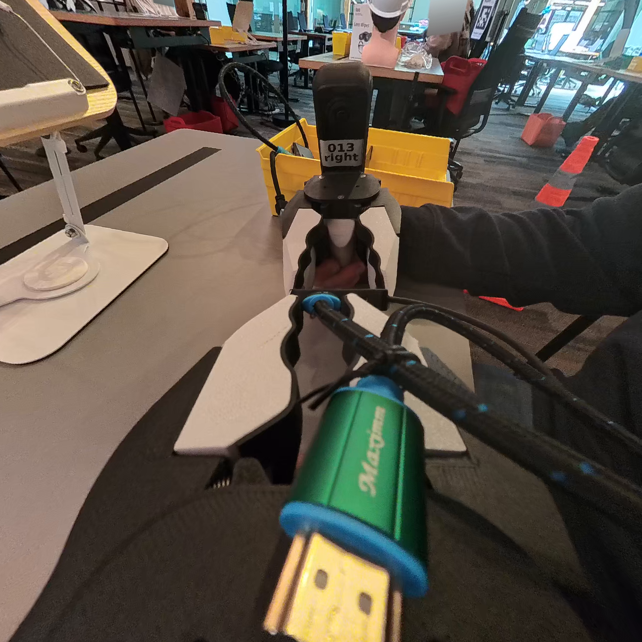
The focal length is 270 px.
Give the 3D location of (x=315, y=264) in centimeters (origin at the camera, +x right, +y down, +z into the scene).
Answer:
(-0.6, -5.4, 25.9)

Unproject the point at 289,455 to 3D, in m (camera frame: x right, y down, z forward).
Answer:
(-0.025, 0.107, 0.213)

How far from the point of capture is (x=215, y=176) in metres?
0.570

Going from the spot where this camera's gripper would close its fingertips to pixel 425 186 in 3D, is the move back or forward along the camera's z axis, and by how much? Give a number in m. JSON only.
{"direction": "forward", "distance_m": 0.217}

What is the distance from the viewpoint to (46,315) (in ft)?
0.959

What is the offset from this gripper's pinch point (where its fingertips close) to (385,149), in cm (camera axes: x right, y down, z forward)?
(12.3, -31.8, 37.3)

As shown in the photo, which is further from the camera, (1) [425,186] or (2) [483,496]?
(1) [425,186]

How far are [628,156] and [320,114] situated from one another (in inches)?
104.12

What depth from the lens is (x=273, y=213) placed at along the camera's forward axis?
0.466m

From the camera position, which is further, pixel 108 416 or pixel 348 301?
pixel 108 416

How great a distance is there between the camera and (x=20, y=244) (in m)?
0.377

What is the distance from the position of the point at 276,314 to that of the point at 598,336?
1.795 meters

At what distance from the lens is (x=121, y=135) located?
2.050 m

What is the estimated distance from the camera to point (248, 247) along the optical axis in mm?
405

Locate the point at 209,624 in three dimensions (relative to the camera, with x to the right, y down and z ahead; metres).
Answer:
(-0.015, 0.042, 0.037)

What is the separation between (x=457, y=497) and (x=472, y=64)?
104.00 inches

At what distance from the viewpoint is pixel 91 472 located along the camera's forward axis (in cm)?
20.0

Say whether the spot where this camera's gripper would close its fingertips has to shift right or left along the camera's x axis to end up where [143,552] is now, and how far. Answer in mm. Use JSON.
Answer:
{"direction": "left", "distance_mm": 29}

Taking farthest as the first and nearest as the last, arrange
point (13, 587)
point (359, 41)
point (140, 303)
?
point (359, 41) → point (140, 303) → point (13, 587)

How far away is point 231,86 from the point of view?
3.080 metres

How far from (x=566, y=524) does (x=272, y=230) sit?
18.13 inches

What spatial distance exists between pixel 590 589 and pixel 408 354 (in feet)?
0.759

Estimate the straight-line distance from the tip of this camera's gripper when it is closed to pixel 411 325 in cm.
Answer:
20.9

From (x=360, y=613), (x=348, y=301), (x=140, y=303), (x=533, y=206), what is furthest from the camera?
(x=533, y=206)

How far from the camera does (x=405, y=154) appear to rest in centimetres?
51.2

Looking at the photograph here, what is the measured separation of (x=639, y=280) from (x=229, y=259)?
1.545 ft

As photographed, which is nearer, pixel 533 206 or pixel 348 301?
pixel 348 301
